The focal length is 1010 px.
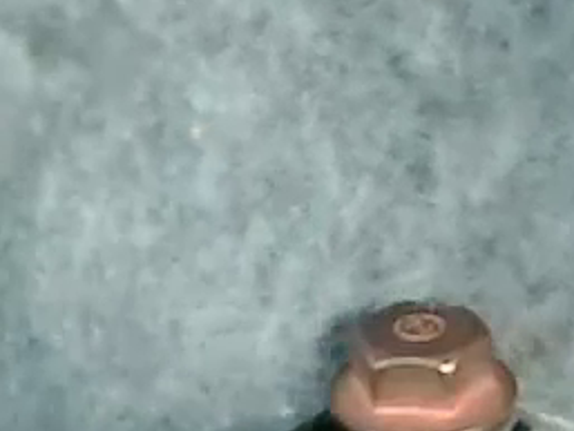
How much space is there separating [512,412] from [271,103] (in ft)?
0.14

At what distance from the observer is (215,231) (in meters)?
0.11

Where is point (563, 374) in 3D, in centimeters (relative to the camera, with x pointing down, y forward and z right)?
(1.7, 10.6, 3.0)

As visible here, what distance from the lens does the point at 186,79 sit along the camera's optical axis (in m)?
0.11

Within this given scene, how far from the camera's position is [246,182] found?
0.358 ft

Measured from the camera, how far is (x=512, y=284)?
0.344ft

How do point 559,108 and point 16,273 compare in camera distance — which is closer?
point 559,108

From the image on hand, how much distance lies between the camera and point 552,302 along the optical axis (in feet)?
0.34

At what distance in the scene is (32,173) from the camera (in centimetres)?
11.5

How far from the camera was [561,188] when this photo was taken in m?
0.10

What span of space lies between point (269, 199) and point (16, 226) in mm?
29

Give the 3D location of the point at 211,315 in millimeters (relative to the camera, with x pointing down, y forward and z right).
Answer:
(11, 115, -8)

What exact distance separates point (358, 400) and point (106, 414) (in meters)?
0.03

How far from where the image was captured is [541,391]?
107 millimetres

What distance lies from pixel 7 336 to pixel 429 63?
0.06m

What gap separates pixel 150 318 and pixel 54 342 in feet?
0.04

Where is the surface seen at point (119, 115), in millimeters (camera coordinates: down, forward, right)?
(-10, 111, -17)

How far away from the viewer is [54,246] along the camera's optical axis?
4.61 inches
